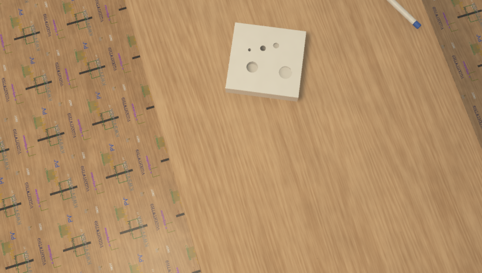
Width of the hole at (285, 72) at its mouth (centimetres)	2.4 centimetres
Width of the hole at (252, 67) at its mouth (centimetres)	2.2 centimetres
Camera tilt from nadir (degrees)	12°
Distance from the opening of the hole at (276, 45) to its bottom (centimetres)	0.6 centimetres
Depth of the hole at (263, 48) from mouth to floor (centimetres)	1.9 centimetres
